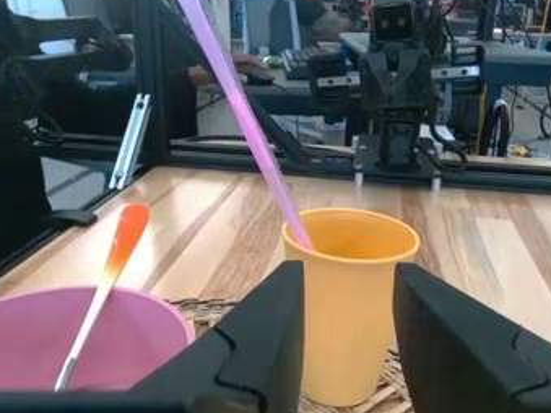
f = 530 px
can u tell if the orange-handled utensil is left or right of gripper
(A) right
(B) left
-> (B) left
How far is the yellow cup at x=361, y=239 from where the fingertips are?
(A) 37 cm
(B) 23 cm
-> (B) 23 cm
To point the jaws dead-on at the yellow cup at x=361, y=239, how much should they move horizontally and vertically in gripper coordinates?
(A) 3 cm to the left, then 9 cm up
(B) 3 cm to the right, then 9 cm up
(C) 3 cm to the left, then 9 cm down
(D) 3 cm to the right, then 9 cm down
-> (D) 3 cm to the right, then 9 cm down
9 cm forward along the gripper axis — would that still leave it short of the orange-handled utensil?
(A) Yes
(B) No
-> (A) Yes
